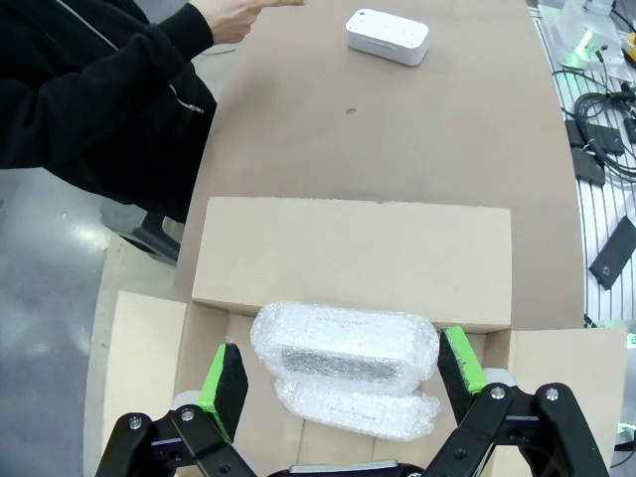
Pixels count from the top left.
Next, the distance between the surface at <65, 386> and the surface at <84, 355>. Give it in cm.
26.4 cm
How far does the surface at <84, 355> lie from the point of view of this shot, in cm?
155.7 cm
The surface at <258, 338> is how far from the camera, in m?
0.337 m
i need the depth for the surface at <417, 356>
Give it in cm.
30.0 cm
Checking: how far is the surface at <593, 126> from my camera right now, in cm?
58.0 cm
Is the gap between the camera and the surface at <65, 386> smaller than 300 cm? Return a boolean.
True
